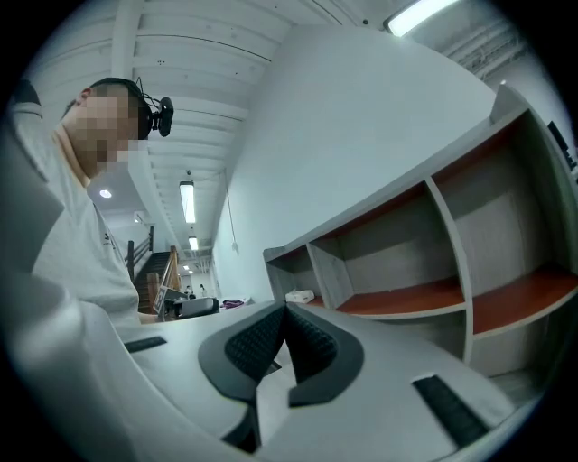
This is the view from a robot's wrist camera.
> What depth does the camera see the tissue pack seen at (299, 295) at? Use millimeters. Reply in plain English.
The z-distance from the camera to the tissue pack seen at (299, 295) is 481 millimeters.
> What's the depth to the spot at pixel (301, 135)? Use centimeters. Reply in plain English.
The z-distance from the camera to the spot at pixel (301, 135) is 55.9 centimeters.
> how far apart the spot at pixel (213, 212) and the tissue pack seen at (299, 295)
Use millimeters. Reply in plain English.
Between the spot at pixel (213, 212) and the tissue pack seen at (299, 295), the distance is 2980 millimeters.
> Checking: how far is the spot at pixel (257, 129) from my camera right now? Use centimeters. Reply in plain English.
From where the picture was taken, the spot at pixel (257, 129) is about 92.0 centimeters away.
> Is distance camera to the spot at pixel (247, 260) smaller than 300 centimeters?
Yes.
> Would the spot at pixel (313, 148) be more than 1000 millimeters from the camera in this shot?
No.
